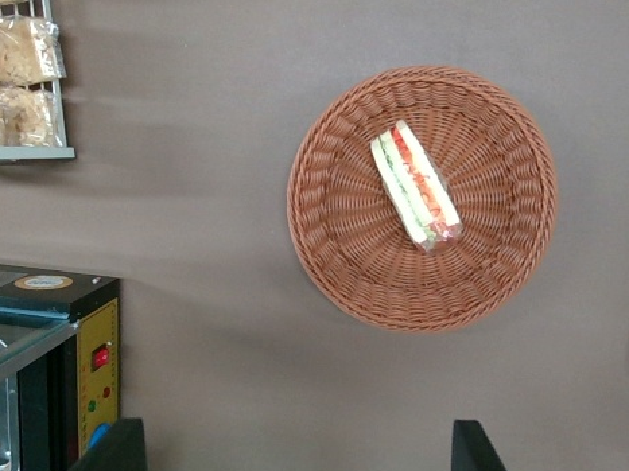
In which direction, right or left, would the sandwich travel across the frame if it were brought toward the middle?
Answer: Left.
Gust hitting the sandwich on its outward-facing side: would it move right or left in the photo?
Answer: Left.
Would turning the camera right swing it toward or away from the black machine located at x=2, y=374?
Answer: Away from.
